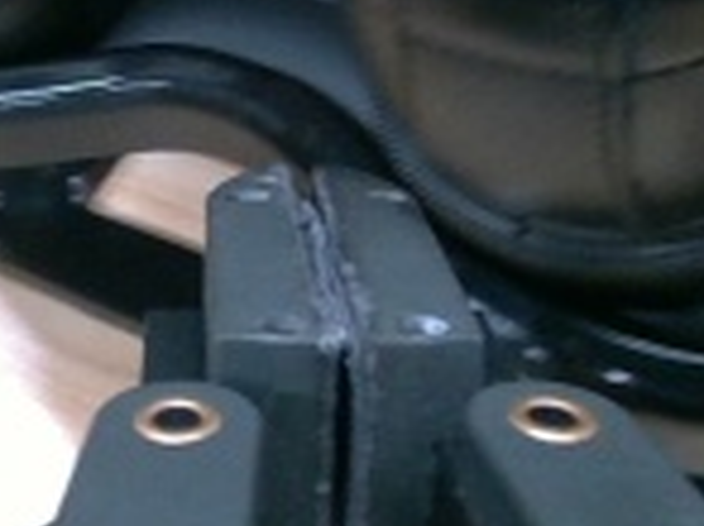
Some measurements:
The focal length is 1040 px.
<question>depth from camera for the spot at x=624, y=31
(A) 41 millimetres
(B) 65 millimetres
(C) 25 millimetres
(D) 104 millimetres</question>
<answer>D</answer>
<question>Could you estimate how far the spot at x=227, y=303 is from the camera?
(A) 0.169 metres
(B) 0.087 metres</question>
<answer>B</answer>
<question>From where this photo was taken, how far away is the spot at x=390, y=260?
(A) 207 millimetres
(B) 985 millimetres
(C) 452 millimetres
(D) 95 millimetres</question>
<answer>D</answer>
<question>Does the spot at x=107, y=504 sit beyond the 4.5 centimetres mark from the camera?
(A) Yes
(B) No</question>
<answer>A</answer>
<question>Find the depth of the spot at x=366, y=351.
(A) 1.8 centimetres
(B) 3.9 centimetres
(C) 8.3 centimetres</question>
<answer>C</answer>
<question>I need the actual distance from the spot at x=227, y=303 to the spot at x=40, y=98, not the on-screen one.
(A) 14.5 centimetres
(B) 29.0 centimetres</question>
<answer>A</answer>
